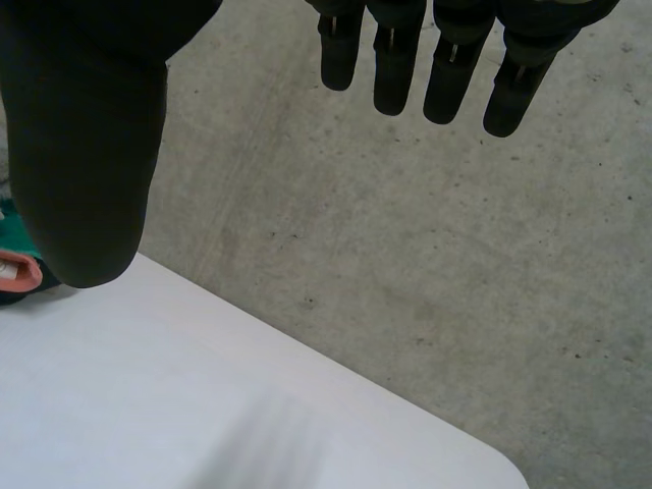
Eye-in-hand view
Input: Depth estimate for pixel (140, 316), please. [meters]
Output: About 0.556m
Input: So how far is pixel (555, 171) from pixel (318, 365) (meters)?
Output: About 0.493m
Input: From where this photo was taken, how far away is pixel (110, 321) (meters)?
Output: About 0.511m
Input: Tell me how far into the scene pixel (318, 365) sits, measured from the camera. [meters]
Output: About 0.675m
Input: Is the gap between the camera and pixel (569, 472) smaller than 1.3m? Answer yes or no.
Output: Yes
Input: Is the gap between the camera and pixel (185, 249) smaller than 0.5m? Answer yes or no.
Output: No
